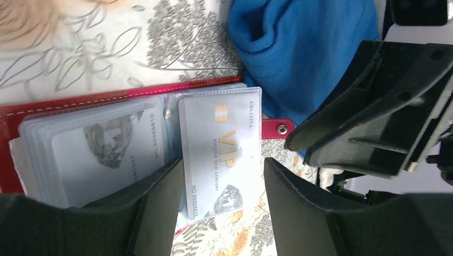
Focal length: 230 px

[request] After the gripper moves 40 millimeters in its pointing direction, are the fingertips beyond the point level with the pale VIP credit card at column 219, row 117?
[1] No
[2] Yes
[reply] 2
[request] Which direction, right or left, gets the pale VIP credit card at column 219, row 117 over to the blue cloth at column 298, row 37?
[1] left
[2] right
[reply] 2
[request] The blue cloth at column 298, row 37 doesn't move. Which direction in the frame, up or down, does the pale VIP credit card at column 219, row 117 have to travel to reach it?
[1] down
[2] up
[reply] 2
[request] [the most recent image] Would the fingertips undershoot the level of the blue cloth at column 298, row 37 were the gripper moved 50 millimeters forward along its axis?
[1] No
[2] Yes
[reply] 2
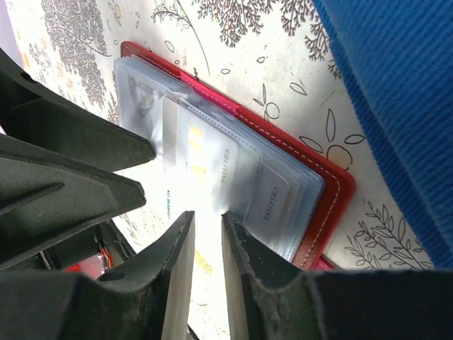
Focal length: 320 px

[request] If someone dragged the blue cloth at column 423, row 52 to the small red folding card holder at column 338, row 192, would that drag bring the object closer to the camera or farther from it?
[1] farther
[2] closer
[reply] 1
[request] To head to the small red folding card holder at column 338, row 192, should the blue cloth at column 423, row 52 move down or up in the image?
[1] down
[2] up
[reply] 1
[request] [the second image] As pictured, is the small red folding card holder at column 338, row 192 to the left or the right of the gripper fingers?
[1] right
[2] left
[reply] 1
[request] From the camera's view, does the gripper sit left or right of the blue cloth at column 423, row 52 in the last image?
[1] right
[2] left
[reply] 2
